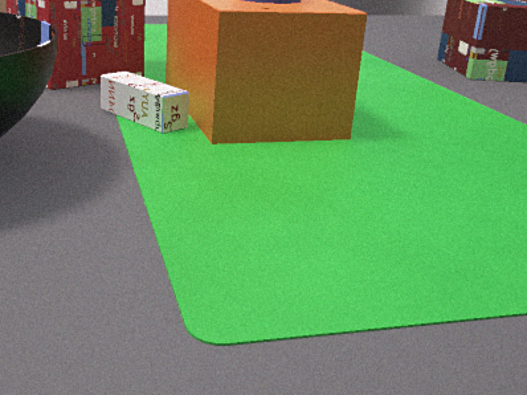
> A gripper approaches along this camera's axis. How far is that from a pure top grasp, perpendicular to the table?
66°
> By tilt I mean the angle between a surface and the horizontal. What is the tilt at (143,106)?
90°
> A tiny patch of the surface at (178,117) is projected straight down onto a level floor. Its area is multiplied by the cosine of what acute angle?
90°
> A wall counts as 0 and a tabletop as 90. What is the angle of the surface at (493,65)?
0°
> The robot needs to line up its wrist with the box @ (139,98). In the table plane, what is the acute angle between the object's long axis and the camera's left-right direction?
41°
